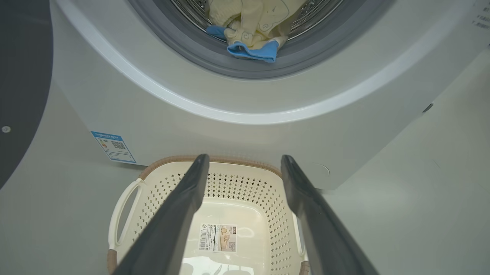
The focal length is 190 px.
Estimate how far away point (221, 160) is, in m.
0.374
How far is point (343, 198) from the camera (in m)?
0.501
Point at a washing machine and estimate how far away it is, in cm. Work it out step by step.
Pixel: (169, 99)
Opposite edges: (65, 94), (437, 94)
Apparent size = 437 - 65 = 372 px
Real size: about 57.6 cm
Distance from the camera = focal length * real size / apparent size = 190 * 57.6 / 372 = 29.4 cm
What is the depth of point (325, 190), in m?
0.497
